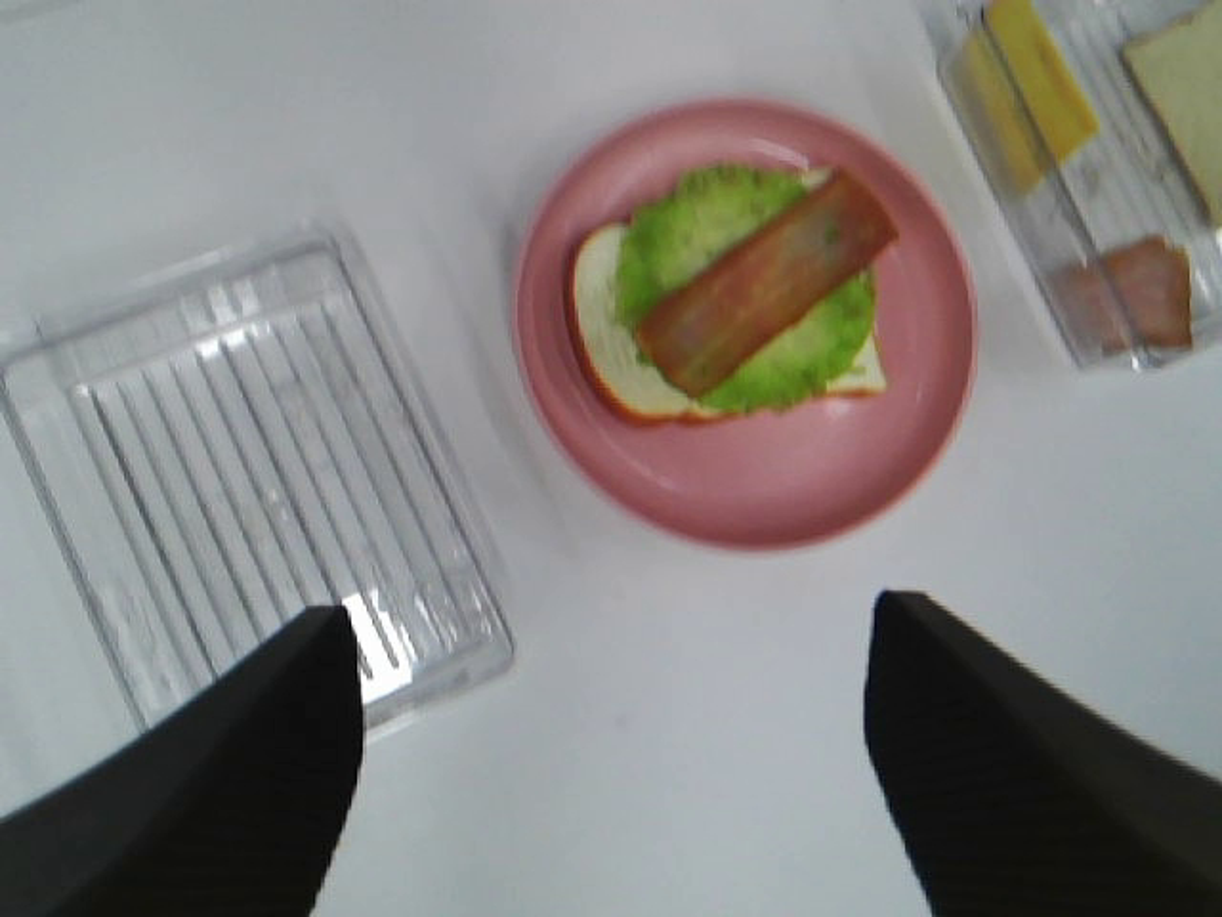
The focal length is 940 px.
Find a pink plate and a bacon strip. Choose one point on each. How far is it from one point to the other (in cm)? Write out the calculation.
Pink plate: pixel (795, 476), depth ≈ 43.3 cm
Bacon strip: pixel (697, 335), depth ≈ 40.8 cm
Offset across the image ≈ 7.9 cm
Depth offset = 43.3 − 40.8 = 2.5 cm
Straight-line distance = √(offset across the image² + depth offset²) = √(7.9² + 2.5²) = 8.3 cm
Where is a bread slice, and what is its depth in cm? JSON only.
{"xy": [1173, 62], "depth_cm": 46.7}
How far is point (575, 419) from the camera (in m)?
0.414
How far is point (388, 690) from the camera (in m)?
0.400
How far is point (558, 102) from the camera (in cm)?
44.7
